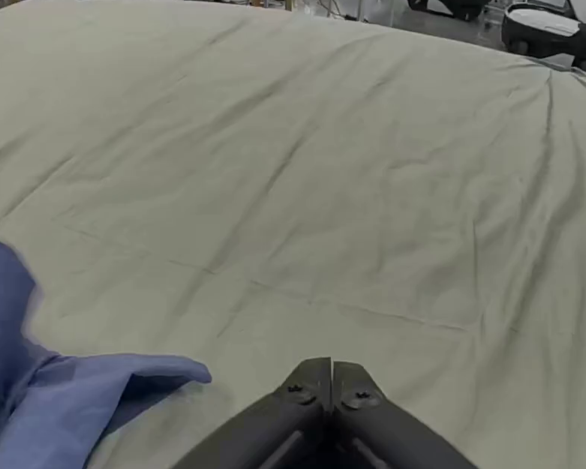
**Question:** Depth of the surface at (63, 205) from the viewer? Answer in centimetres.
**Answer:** 36.8

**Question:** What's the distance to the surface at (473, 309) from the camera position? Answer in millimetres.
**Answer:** 306

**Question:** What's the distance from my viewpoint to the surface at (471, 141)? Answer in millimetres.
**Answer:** 501

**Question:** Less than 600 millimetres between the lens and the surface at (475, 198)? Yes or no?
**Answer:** yes

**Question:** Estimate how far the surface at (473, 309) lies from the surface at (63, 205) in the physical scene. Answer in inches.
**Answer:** 14.5

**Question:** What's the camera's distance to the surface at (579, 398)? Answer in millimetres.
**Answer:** 242

